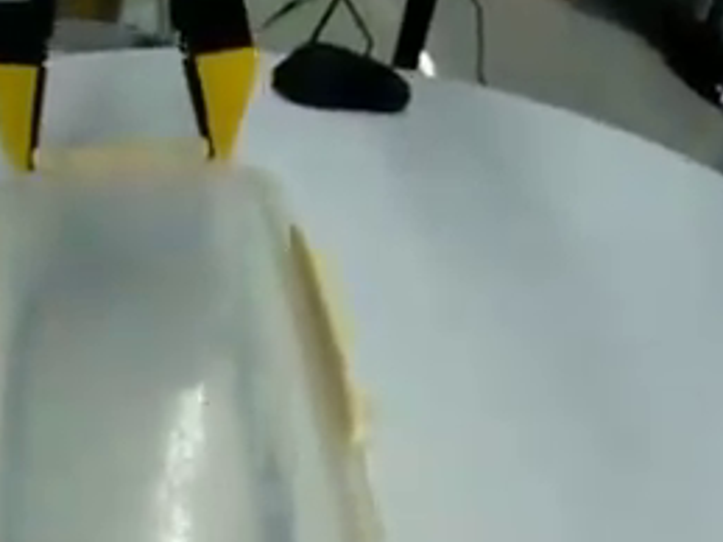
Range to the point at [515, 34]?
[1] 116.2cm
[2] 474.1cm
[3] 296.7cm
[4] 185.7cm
3
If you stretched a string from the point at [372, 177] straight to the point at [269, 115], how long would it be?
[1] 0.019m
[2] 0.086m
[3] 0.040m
2
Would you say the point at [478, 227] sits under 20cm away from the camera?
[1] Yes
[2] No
2
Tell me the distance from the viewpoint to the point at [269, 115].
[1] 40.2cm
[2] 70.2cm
1
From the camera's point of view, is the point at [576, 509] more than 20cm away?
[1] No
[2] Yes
2
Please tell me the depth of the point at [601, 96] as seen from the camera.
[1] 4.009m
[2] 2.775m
2
